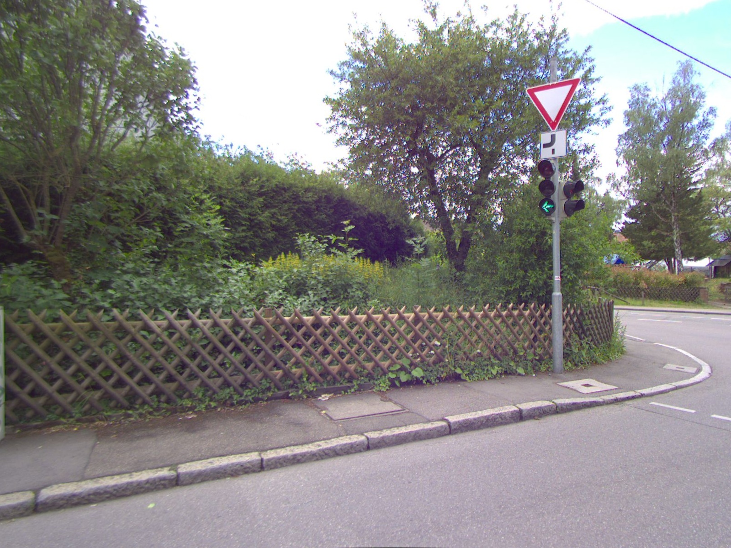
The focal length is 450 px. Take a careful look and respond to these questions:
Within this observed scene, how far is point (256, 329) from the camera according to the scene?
5651 mm

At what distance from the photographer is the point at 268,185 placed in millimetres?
9665

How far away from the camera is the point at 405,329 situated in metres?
6.89

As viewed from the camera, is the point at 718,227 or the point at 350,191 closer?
the point at 350,191

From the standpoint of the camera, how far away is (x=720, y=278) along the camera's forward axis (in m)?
33.0

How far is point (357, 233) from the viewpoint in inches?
488

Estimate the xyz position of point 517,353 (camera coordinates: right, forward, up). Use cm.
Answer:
(242, 700, -122)

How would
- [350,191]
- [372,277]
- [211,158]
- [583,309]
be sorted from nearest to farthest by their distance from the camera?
[372,277] → [583,309] → [211,158] → [350,191]

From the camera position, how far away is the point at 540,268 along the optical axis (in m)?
7.91

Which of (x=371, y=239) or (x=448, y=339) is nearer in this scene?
(x=448, y=339)

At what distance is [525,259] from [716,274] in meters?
36.8

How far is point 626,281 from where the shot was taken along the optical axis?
28.6m

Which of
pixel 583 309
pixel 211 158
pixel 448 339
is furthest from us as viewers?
pixel 211 158

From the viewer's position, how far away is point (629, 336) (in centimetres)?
1144

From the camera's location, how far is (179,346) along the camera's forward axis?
16.1 ft

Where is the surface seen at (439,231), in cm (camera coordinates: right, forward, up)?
(162, 967, 89)

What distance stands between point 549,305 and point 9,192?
8439 millimetres

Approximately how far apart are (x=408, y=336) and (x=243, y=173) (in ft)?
16.3

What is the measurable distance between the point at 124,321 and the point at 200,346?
108cm

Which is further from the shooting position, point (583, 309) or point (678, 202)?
point (678, 202)

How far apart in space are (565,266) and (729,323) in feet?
36.4

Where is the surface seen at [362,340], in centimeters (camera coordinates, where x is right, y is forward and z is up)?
(-3, 649, -92)

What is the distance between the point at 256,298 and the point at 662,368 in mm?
6818
